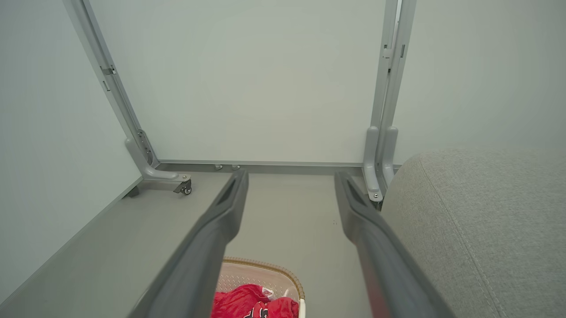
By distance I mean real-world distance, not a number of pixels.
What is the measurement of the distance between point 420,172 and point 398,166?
1.566 feet

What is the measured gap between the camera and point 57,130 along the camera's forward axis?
1.949 feet

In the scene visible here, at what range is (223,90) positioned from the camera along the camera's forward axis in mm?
790

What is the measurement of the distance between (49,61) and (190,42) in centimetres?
38.9

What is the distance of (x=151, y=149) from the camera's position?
984 mm

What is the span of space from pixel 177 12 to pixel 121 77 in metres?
0.358

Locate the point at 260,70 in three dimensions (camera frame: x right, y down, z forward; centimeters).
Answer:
(-7.4, -29.9, 73.4)

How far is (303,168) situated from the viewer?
967 mm

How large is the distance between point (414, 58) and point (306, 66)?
325 millimetres

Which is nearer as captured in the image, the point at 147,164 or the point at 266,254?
the point at 266,254

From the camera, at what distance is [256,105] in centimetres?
80.1

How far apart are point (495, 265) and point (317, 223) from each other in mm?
516

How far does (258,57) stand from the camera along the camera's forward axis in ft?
2.341

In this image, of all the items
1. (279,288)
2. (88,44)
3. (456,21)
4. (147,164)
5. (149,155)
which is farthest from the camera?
(149,155)

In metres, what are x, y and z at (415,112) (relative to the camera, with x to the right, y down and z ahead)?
(0.449, -0.152, 0.722)

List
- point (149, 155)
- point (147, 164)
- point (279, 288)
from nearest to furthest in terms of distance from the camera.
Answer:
point (279, 288), point (147, 164), point (149, 155)

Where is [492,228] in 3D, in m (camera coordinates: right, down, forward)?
(0.260, 0.087, 0.257)

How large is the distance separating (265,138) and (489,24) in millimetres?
762

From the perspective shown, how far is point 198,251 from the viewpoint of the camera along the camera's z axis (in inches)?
2.68

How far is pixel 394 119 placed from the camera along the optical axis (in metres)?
0.746

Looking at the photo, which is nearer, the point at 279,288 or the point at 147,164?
the point at 279,288

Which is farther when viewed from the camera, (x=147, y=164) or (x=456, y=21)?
(x=147, y=164)

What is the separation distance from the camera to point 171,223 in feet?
2.561
